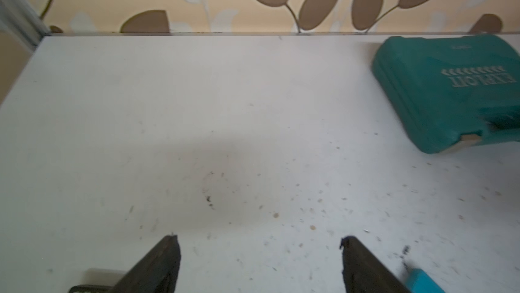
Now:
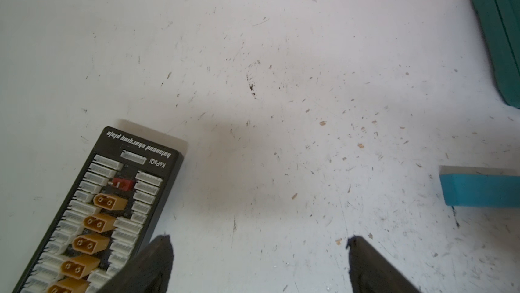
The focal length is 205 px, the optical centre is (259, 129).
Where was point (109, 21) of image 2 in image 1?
[72, 170]
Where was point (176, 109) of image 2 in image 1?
[139, 241]
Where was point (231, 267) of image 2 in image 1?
out of view
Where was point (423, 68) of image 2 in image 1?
[349, 139]
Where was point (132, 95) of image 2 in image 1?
[96, 239]
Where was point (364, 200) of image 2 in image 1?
[326, 283]
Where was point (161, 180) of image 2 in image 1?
out of view
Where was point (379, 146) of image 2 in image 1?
[328, 223]
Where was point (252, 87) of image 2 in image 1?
[208, 198]
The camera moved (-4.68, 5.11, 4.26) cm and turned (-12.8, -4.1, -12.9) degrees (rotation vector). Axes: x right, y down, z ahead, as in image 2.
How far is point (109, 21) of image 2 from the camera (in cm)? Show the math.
In image 1: (72, 170)
Lens distortion: small, but non-square pixels can throw off triangulation
Estimated depth ≈ 23.0 cm
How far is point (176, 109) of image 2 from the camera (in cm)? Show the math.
In image 1: (139, 241)
Lens distortion: small, but non-square pixels can throw off triangulation
Estimated depth ≈ 20.9 cm
